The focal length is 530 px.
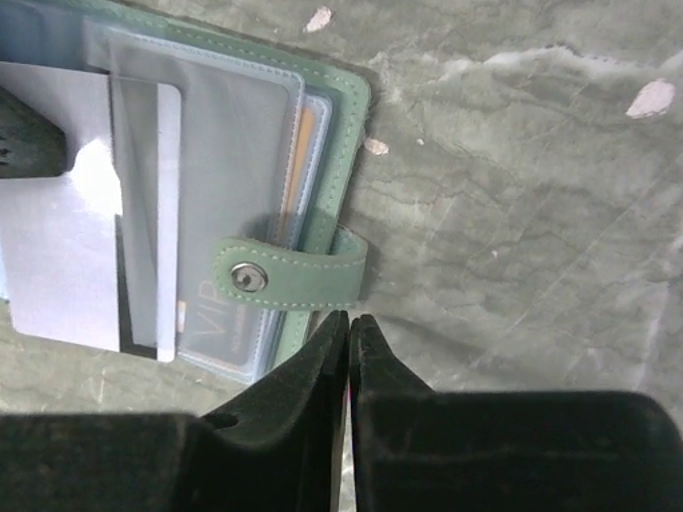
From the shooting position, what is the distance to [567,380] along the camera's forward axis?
15.5 centimetres

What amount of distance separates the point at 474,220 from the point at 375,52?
5.2 centimetres

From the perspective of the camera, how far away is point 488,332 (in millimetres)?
155

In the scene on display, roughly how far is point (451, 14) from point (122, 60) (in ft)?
0.28

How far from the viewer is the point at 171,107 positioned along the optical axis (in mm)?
139

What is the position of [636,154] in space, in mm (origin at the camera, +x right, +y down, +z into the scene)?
(75, -26, 129)

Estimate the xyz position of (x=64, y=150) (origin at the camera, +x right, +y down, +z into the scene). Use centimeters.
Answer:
(-7.4, -2.8, 14.4)

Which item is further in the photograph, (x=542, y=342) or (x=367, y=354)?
(x=542, y=342)

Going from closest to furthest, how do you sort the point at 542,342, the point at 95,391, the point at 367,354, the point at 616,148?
the point at 367,354
the point at 616,148
the point at 542,342
the point at 95,391

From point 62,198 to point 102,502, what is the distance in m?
0.14

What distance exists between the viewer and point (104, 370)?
0.630 ft

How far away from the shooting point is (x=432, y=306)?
156 mm

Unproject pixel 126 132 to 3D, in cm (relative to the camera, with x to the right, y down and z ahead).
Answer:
(-5.7, -3.3, 14.2)

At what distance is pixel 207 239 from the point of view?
0.494 ft

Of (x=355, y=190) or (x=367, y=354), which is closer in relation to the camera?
(x=367, y=354)

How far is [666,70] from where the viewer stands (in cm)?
12.1

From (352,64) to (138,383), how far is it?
0.438 feet

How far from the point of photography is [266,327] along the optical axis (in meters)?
0.16

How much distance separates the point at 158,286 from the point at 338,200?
0.06 metres

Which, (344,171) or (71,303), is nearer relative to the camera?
(344,171)

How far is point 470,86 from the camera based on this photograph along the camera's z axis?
13.3 cm

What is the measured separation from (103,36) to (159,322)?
0.08 meters

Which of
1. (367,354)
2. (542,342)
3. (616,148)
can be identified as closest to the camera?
(367,354)
